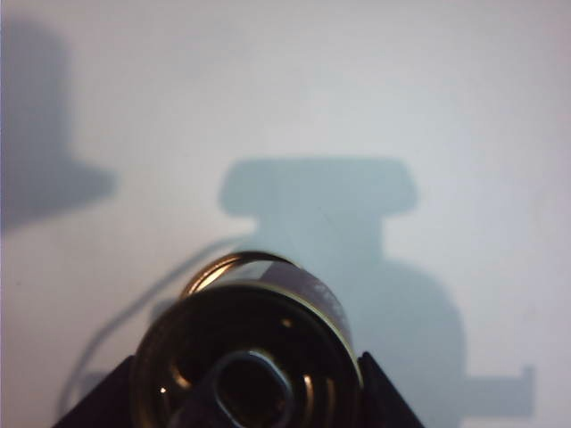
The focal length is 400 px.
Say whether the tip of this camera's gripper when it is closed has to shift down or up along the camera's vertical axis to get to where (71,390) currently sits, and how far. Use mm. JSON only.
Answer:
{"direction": "down", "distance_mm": 38}

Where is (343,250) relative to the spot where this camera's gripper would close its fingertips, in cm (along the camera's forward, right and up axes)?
(8.1, 3.2, 2.1)

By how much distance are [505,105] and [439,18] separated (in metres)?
0.051

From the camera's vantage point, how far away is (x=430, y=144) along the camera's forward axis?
18.2 cm

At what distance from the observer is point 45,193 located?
18.4 centimetres

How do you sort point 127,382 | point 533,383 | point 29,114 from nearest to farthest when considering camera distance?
point 127,382 → point 533,383 → point 29,114

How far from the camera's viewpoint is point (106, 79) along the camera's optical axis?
19.1 cm

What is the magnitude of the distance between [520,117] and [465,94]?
26 millimetres

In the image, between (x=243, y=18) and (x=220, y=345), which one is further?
(x=243, y=18)

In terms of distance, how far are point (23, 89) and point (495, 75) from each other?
21.9cm

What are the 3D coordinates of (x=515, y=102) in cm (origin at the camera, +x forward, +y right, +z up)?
(18.4, 10.1, 4.9)

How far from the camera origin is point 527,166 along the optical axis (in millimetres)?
180

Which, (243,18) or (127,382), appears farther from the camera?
(243,18)

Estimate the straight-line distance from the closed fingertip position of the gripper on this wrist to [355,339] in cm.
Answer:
8.5

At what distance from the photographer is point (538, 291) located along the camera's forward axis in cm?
17.2

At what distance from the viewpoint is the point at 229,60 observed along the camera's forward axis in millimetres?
190

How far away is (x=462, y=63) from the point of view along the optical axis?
18.7 cm

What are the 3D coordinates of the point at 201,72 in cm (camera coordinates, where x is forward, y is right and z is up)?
(19.0, -4.2, 6.5)

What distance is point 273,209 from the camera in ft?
0.591

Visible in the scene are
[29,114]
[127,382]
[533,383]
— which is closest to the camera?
[127,382]

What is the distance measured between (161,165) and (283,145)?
56 millimetres

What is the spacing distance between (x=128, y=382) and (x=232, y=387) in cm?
2.3

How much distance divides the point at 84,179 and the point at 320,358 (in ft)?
0.479

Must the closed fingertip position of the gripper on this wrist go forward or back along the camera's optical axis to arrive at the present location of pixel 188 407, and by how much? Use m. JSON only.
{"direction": "back", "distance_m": 0.017}

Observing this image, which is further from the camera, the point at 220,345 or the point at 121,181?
the point at 121,181

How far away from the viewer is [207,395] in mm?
82

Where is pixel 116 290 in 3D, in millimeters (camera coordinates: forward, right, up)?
(177, -76, -34)
